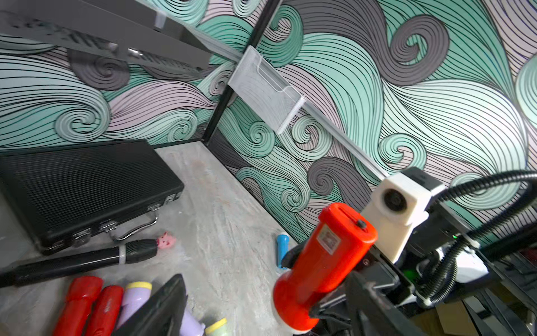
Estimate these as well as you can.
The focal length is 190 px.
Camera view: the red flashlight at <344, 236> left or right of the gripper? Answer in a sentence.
Compared with the jaws, the red flashlight at <344, 236> is off to the right.
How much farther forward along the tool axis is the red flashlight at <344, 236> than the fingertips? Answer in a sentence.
The approach depth from the fingertips to the red flashlight at <344, 236> is about 3.3 centimeters.
